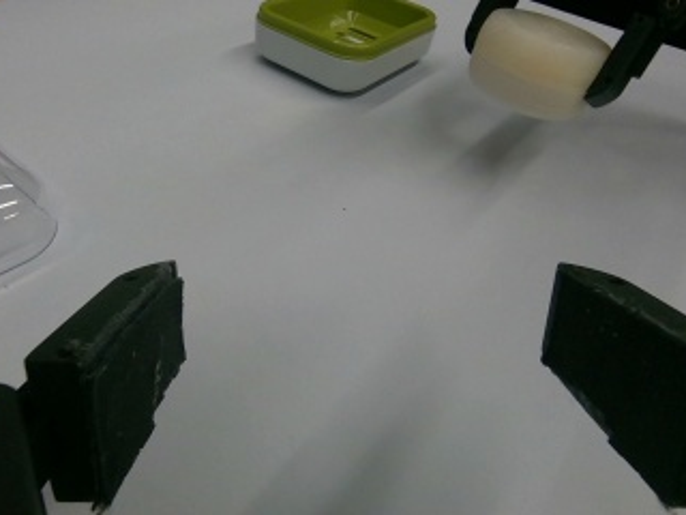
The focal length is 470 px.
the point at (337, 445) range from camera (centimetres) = 15.6
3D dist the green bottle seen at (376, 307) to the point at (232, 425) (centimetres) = No green bottle in view
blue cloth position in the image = No blue cloth visible
